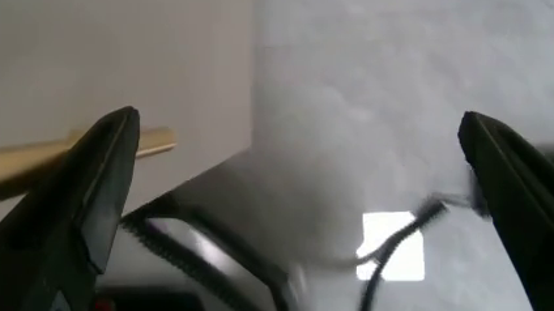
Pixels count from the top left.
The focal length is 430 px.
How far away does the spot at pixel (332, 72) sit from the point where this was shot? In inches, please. Estimated at 28.4 inches.
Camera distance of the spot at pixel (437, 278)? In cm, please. About 74.6 centimeters.
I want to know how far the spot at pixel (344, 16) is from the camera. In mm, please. Roughly 708 millimeters.
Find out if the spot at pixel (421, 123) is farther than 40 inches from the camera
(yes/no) no
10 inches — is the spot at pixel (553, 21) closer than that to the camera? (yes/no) no
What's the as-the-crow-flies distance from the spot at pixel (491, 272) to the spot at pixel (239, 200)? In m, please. approx 0.447 meters
